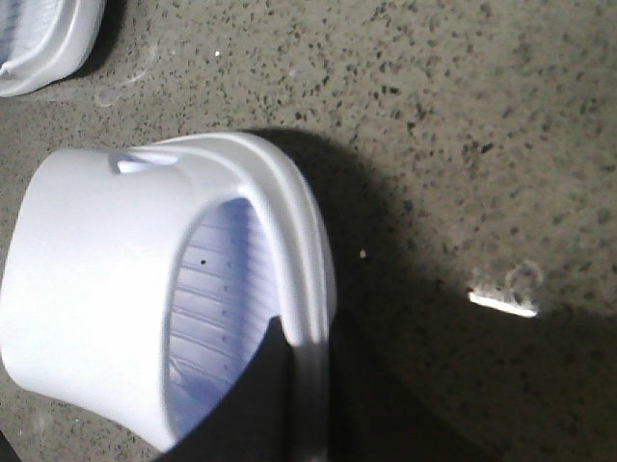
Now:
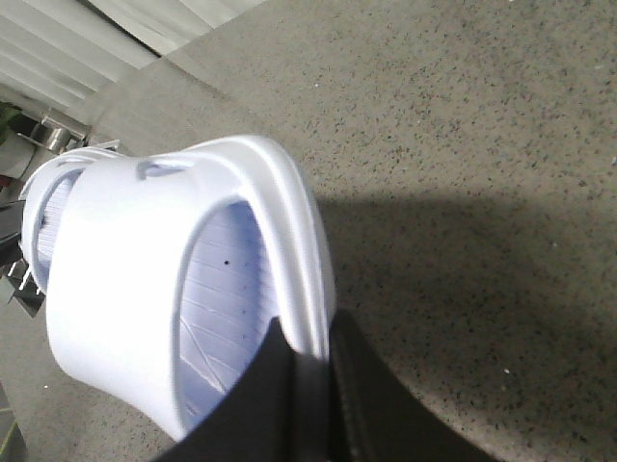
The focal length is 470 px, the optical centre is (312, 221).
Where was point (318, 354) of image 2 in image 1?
moved
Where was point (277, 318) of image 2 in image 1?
moved
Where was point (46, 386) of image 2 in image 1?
out of view
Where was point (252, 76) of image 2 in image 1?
out of view
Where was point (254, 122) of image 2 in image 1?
out of view
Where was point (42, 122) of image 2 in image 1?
out of view
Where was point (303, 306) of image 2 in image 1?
moved
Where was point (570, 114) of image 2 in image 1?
out of view
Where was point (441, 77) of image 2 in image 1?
out of view
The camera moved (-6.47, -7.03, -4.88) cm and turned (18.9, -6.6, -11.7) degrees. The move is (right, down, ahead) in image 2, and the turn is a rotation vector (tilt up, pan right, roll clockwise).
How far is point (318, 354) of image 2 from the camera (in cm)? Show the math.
In image 1: it moved, so can't triangulate
Depth by eye ≈ 9.4 cm
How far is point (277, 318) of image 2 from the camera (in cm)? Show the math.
In image 1: it moved, so can't triangulate
Depth by eye ≈ 11.3 cm
